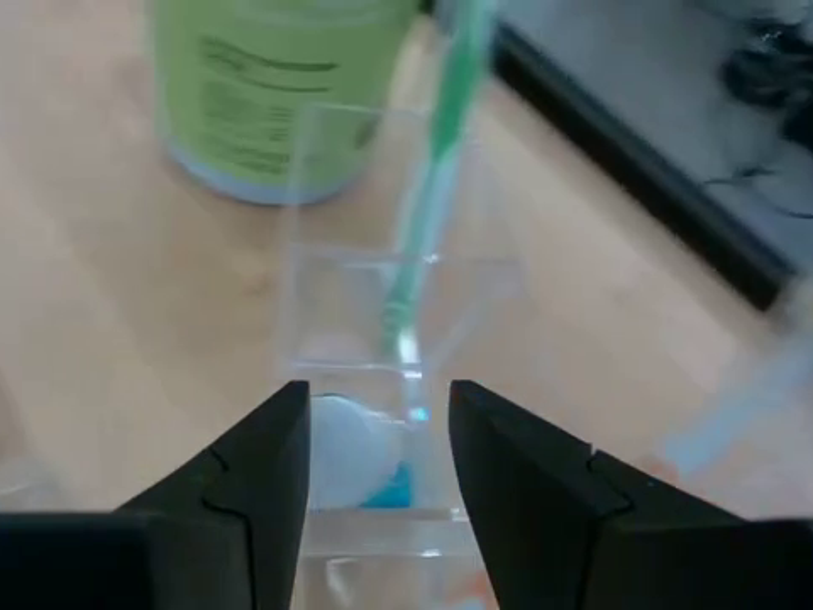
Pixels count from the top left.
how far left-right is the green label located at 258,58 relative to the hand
About 3.3 cm to the left, I think.

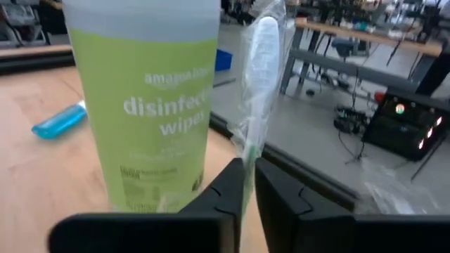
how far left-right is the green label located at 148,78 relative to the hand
About 6.0 cm to the left, I think.

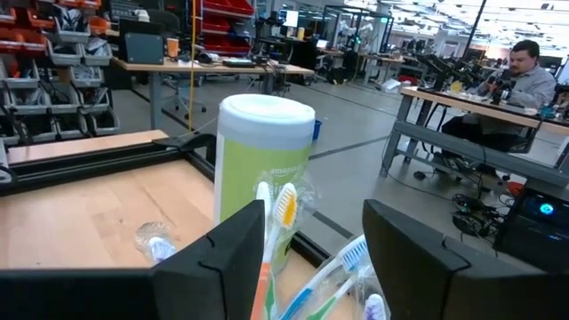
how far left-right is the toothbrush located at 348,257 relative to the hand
About 3.6 cm to the right, I think.

